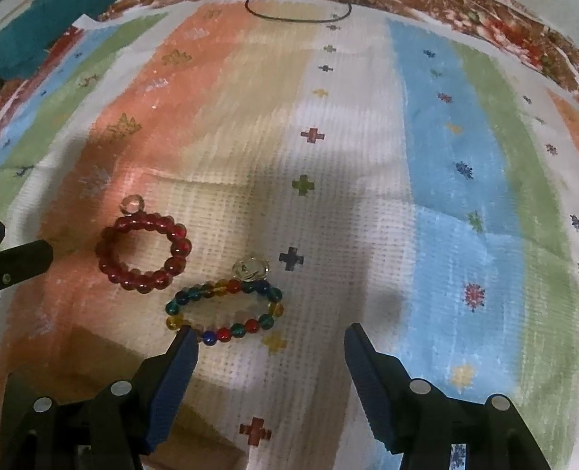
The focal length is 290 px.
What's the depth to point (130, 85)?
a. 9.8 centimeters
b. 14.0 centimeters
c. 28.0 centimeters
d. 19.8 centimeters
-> c
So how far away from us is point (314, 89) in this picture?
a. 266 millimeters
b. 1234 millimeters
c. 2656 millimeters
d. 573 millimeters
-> a
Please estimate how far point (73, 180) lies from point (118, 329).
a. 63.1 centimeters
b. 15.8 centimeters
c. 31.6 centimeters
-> b
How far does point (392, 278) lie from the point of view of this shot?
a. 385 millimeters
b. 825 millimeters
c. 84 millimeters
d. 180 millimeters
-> d
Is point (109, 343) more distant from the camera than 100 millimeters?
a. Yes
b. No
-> a
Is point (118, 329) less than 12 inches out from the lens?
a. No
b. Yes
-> b
